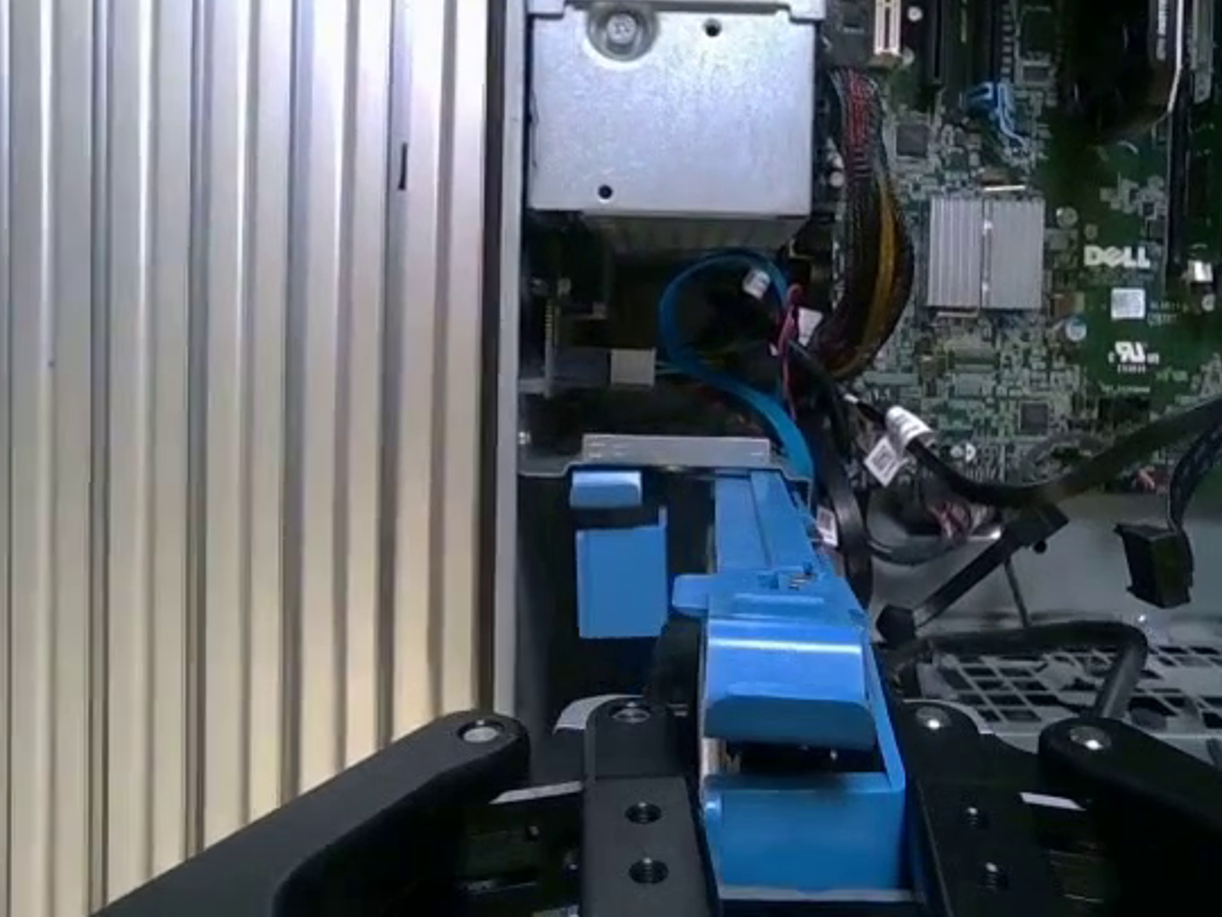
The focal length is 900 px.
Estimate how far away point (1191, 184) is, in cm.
33.2
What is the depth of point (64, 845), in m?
0.365
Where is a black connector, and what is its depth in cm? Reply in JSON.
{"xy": [1157, 549], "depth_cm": 16.5}
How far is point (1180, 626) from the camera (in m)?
0.364
